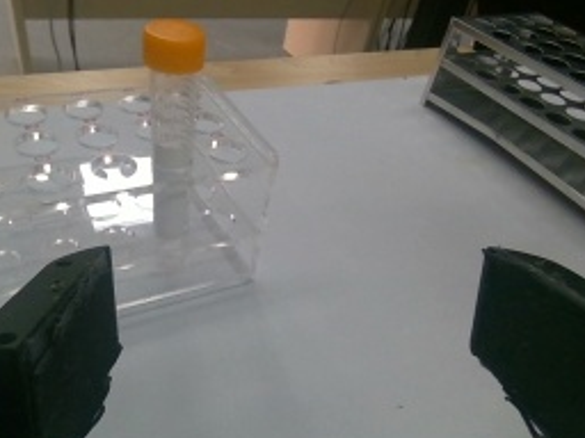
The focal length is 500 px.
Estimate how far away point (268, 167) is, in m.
0.205
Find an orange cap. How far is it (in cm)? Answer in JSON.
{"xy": [172, 35], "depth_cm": 16.0}
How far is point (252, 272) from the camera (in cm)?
25.3
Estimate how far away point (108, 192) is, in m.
0.184
